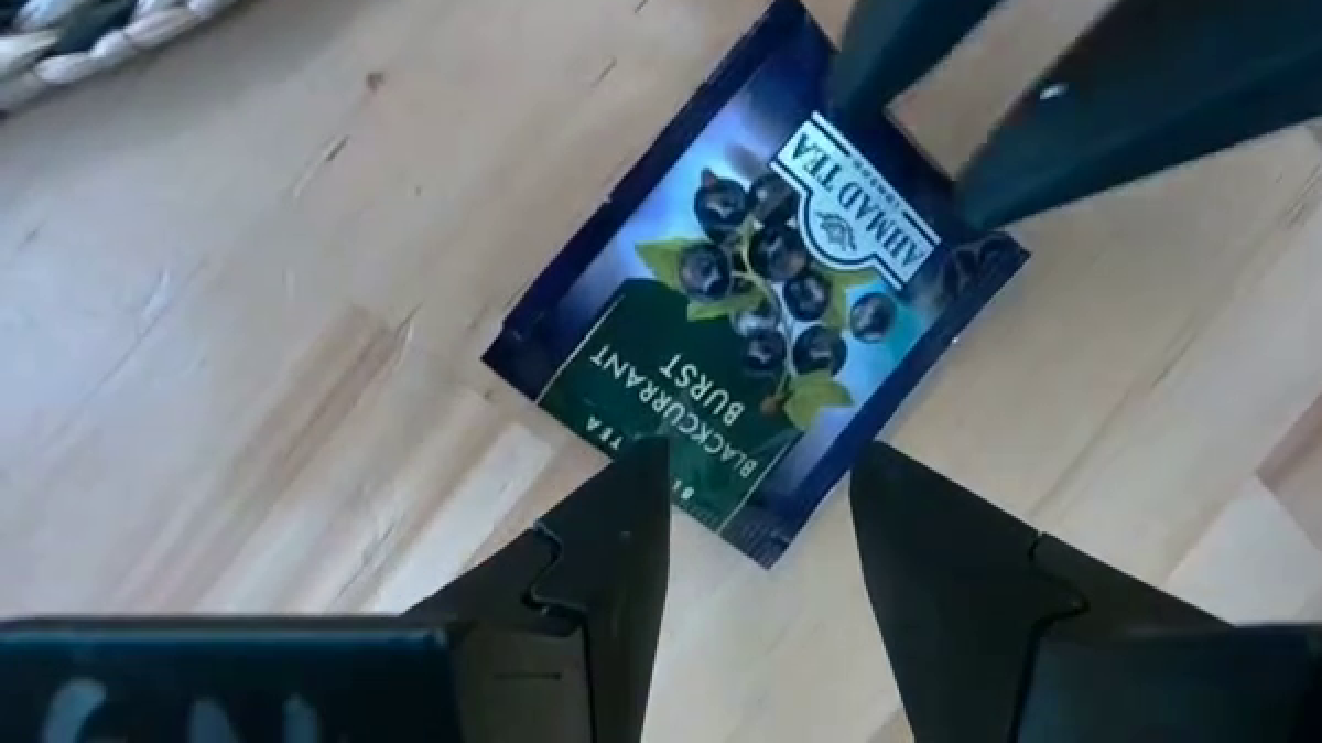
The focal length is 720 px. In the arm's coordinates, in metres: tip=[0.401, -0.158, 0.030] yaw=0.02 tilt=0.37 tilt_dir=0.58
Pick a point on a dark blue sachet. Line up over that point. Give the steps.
Dark blue sachet: pixel (750, 358)
Where the gripper would land: (735, 445)
Gap right in the picture ≈ 0.002 m
Gap up in the picture ≈ 0.016 m
Picture right, in the arm's axes = (cos(yaw), sin(yaw)) = (cos(0.02), sin(0.02)) = (1.000, 0.020)
Picture up, in the arm's axes = (-sin(yaw), cos(yaw)) = (-0.020, 1.000)
Move = gap right × picture right + gap up × picture up = 0.002 × (1.000, 0.020) + 0.016 × (-0.020, 1.000) = (0.002, 0.016) m
New position = tip + move = (0.401, -0.158) + (0.002, 0.016) = (0.403, -0.142) m
Length of the move = √(0.002² + 0.016²) = 0.016 m
Lined up before the move (within 0.02 m)? 0.016 < 0.02, so yes
